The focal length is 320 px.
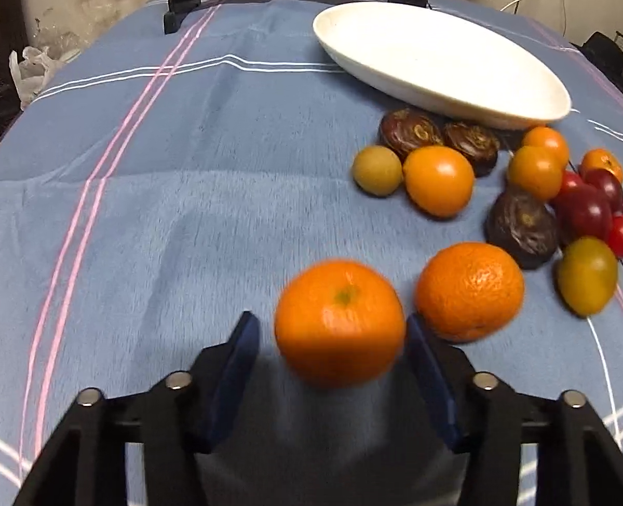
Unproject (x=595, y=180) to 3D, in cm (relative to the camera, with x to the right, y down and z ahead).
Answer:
(19.5, -4.8, 15.1)

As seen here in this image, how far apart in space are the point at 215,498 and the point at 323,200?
145 mm

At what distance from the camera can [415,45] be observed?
27.6 cm

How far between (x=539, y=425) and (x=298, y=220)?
0.131 meters

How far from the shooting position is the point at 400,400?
0.111m

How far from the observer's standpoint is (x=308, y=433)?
105 mm

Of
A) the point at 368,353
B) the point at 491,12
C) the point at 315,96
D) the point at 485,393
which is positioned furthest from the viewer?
the point at 491,12

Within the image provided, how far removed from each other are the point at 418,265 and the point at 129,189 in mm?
162

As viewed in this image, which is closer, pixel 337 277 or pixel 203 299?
pixel 337 277

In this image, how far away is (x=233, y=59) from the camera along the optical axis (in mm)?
241

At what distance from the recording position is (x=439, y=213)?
15.1 cm

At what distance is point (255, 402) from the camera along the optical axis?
11.0 cm

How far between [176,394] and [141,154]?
160 mm

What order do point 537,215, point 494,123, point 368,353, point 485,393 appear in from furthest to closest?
point 494,123 → point 537,215 → point 368,353 → point 485,393

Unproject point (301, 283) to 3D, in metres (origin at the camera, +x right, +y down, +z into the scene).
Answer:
(-0.003, 0.010, 0.103)

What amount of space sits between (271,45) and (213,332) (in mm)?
272

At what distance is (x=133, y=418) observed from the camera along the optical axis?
0.068 metres

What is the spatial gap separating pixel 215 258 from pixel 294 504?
0.357 ft

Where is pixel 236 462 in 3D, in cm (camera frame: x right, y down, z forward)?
(-2.9, 7.7, 9.7)

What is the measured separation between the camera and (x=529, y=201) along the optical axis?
142mm

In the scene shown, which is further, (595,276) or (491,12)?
(491,12)

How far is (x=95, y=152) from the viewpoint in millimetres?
177

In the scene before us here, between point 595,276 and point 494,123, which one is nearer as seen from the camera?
point 595,276
